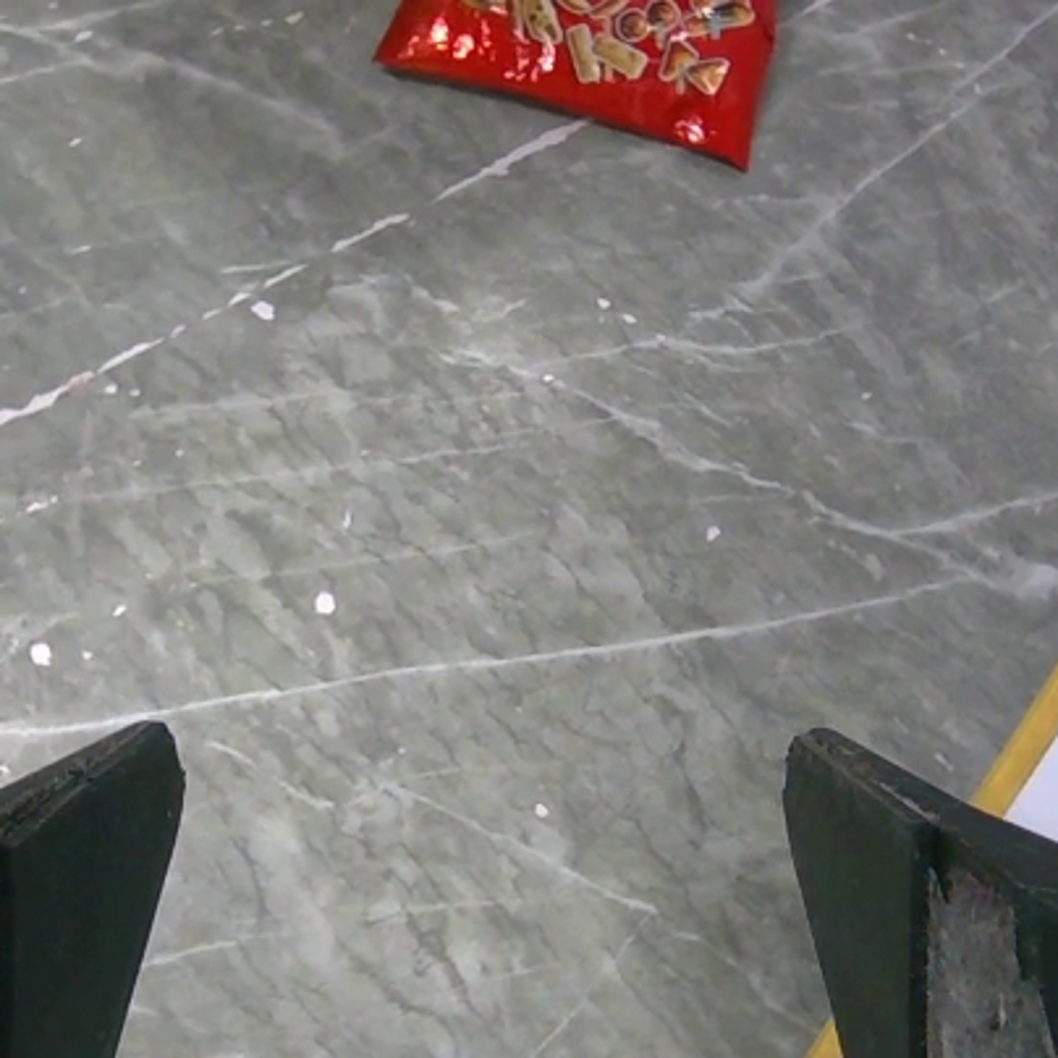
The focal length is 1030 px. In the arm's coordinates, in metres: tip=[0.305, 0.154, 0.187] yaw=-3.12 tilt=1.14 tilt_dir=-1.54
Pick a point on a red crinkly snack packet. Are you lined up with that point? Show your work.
Red crinkly snack packet: pixel (671, 72)
Going straight down, the gripper lands at: (518, 820)
Gap right in the image ≈ 0.053 m
Gap up in the image ≈ 0.263 m
Image right, in the arm's axes = (cos(yaw), sin(yaw)) = (cos(-3.12), sin(-3.12)) = (-1.000, -0.022)
Image up, in the arm's axes = (-sin(yaw), cos(yaw)) = (0.022, -1.000)
Move = gap right × image right + gap up × image up = 0.053 × (-1.000, -0.022) + 0.263 × (0.022, -1.000) = (-0.047, -0.264) m
Goal = tip + move = (0.305, 0.154) + (-0.047, -0.264) = (0.258, -0.110) m
Distance to move = √((-0.047)² + (-0.264)²) = 0.268 m
Lined up (within 0.02 m)? 0.268 ≥ 0.02, so no
